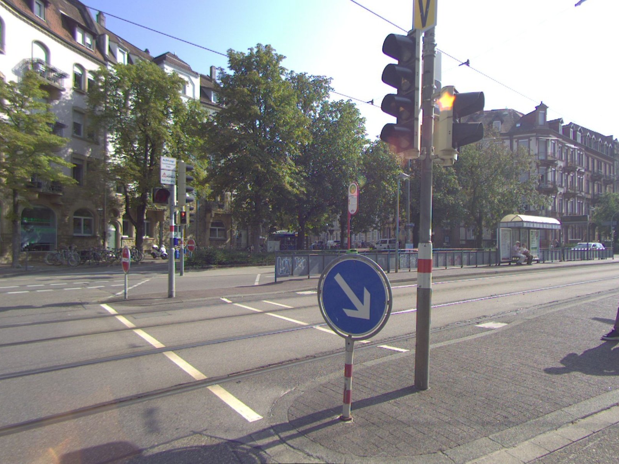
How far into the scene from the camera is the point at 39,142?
19.2 m

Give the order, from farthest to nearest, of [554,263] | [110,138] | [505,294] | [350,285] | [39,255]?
[110,138]
[39,255]
[554,263]
[505,294]
[350,285]

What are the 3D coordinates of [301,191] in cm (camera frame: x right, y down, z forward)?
(-57, -271, 2645)

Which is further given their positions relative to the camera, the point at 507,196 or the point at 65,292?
the point at 507,196

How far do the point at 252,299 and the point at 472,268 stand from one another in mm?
11687

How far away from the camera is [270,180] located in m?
22.0

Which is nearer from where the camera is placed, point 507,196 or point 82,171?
point 82,171

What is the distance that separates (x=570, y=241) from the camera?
5202 cm

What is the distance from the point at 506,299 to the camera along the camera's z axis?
30.6ft

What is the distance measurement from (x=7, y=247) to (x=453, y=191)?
32.1 metres

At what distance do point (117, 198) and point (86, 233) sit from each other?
3906 millimetres

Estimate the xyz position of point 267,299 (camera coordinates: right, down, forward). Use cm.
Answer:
(-100, 154, 897)

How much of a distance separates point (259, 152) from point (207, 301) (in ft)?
47.4

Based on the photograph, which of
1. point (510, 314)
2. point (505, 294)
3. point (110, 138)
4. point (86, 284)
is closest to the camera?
point (510, 314)

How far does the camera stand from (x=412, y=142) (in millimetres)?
3411

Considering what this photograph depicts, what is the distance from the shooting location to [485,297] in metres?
9.49

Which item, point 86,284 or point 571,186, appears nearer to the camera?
point 86,284

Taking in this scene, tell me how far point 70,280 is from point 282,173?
39.9ft

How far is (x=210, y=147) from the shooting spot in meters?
22.5

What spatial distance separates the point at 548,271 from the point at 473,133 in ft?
55.8

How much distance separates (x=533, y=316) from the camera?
6594 mm

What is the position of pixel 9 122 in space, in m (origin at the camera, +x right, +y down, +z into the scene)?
(-15.62, -5.50, 19.65)

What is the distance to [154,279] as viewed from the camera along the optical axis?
1359 cm
